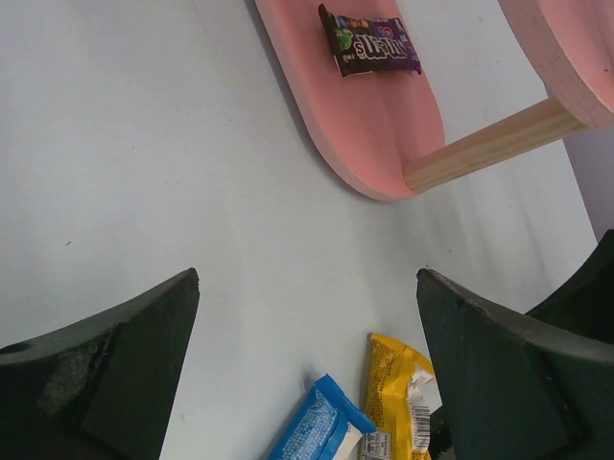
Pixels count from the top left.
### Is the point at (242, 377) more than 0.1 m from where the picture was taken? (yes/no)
yes

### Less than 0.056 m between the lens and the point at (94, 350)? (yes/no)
no

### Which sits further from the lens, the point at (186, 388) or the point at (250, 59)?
Of the point at (250, 59) and the point at (186, 388), the one farther from the camera is the point at (250, 59).

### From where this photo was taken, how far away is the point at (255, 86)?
The camera is separated from the point at (255, 86) by 0.312 m.

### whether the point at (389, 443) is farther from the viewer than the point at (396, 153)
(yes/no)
no

